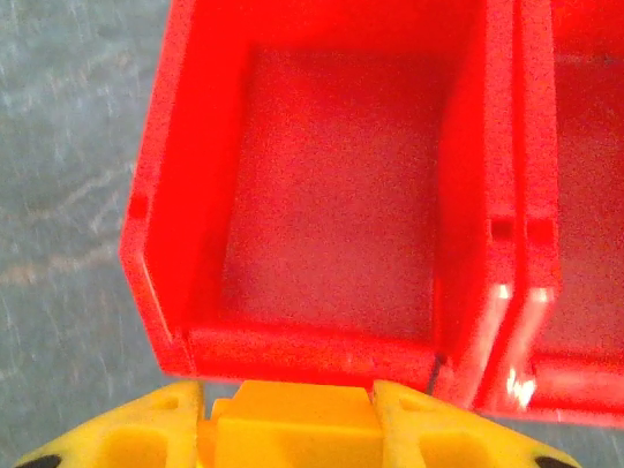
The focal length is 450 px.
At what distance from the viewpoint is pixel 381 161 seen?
0.726 ft

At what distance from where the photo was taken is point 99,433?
0.220 ft

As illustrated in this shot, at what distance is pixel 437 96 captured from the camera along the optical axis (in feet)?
0.74

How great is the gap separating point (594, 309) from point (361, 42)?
164 mm

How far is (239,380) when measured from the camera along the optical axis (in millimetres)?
176

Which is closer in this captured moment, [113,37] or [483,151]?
[483,151]

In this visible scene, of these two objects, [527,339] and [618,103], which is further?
[618,103]

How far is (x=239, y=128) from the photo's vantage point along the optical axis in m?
0.23

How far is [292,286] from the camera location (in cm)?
21.0

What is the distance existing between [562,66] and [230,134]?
0.17 metres

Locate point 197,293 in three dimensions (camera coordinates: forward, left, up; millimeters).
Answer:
(185, 47, -25)

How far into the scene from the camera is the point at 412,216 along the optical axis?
21.3 centimetres

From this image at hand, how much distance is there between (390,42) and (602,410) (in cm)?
18.1

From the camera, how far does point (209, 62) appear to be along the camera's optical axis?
0.18 metres

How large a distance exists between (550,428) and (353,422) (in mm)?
156

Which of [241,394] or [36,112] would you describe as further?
[36,112]

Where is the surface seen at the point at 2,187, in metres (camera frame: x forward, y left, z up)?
(0.241, 0.170, 0.026)
